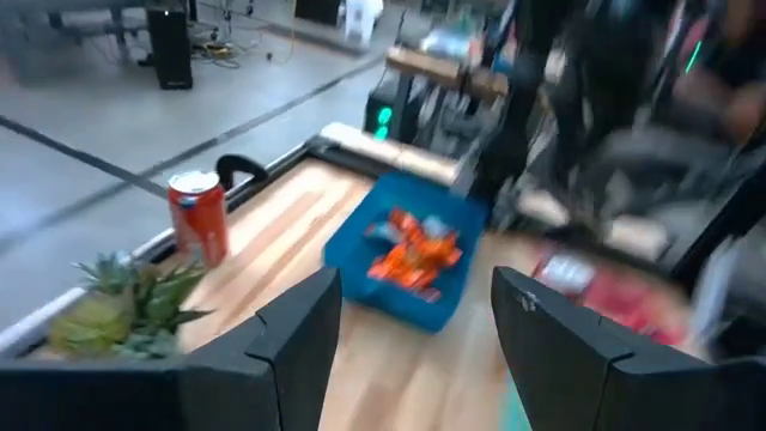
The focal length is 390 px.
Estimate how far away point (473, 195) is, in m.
0.71
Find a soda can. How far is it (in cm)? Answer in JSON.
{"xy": [195, 190], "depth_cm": 45.9}
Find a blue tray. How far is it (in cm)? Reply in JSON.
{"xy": [402, 190], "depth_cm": 68.5}
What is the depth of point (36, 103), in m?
2.50
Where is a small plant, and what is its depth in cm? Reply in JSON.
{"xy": [123, 322], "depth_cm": 35.6}
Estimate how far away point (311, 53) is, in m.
4.53
